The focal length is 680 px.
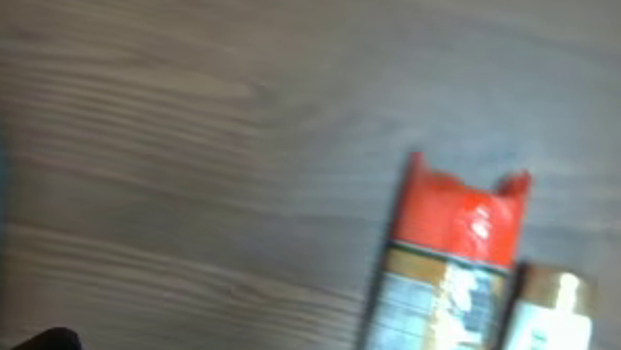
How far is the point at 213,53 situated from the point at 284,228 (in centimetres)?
13.0

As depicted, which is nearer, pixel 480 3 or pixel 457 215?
pixel 457 215

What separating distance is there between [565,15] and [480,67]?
0.261 feet

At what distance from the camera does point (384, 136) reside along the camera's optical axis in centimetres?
47.3

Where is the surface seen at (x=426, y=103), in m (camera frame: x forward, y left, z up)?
(0.474, -0.083, 0.051)

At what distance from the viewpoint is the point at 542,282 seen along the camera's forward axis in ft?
1.388

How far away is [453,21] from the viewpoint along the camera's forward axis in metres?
0.480

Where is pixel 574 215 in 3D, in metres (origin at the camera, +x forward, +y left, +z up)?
(0.466, -0.189, -0.030)

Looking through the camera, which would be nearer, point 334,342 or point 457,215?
point 457,215

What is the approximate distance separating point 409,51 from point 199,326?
233 mm

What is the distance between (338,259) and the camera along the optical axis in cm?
46.7

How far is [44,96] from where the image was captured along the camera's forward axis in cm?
48.0

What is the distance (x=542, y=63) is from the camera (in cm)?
47.6

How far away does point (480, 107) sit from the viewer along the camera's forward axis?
18.65 inches

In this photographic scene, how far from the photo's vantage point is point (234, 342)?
0.464 meters

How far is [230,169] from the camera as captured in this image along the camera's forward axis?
473mm

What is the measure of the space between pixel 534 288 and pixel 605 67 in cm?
17.8

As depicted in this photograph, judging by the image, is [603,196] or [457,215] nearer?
[457,215]

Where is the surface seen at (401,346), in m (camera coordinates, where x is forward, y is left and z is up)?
(0.425, -0.058, -0.107)

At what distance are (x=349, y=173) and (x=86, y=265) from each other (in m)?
0.177

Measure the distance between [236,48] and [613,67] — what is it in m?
0.276
